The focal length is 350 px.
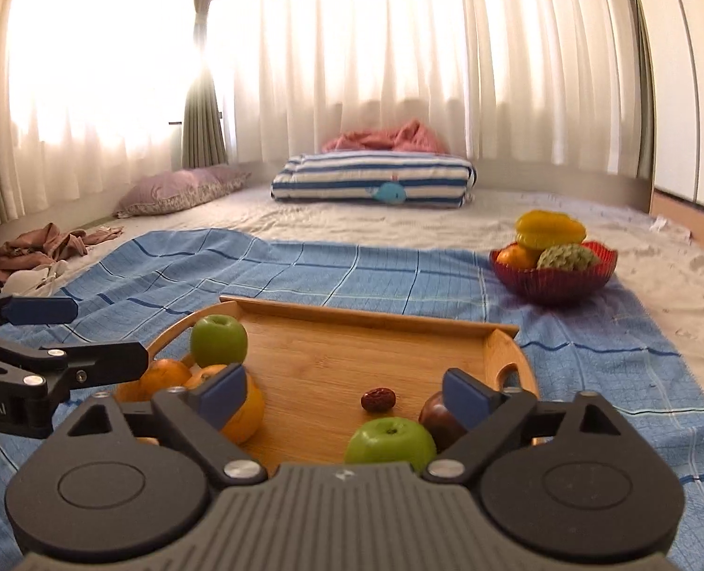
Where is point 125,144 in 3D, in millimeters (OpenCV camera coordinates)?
(-1013, -636, 1236)

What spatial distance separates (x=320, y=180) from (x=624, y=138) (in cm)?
143.3

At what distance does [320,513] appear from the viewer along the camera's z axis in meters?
0.046

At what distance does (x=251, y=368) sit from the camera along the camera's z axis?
0.336 m

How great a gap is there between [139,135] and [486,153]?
1597 mm

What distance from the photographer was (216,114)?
5.282 ft

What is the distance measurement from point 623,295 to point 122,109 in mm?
1825

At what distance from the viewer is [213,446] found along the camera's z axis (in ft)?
0.203

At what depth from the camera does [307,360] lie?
35.1 centimetres

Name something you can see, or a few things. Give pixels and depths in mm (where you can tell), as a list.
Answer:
- dark fruit [437,415]
- red bowl [554,279]: 419 mm
- small red date [378,400]: 275 mm
- tray [350,357]: 354 mm

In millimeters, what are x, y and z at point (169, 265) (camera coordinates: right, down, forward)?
(-336, -36, 582)

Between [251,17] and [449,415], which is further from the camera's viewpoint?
[251,17]

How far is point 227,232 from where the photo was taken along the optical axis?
2.284 ft

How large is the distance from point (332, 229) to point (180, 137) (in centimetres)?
130.0

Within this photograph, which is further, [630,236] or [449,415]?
[630,236]

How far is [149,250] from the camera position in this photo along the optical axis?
0.683m

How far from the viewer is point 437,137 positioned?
1490 mm

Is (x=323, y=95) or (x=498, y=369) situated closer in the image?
(x=498, y=369)
